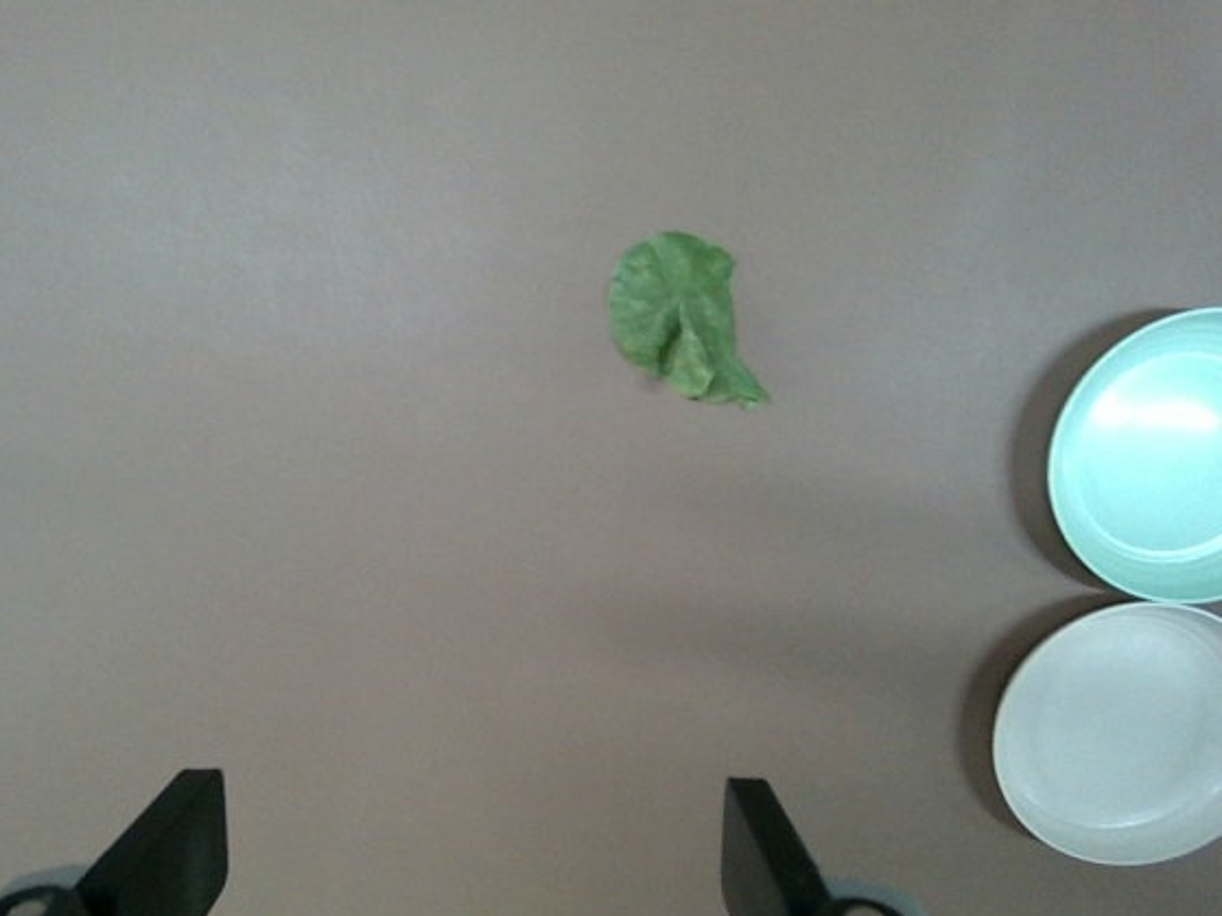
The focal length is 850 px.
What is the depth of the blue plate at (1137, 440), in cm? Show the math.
Physical span ~ 17.9 cm
Opposite edges: (1134, 333), (1134, 595)
Apparent span = 595 - 333 = 262 px
Depth = focal length * physical span / apparent span = 850 * 17.9 / 262 = 58.1 cm
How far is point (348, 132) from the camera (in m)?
0.563
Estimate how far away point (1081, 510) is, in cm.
57.5
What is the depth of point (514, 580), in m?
0.612
